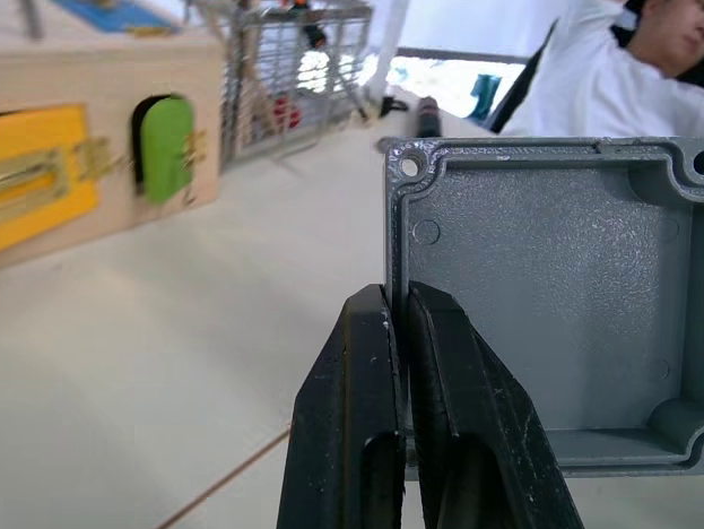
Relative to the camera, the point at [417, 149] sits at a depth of nine centimetres.
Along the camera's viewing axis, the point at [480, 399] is six centimetres out.
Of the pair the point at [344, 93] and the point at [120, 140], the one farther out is the point at [344, 93].
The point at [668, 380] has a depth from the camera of eleven centimetres.
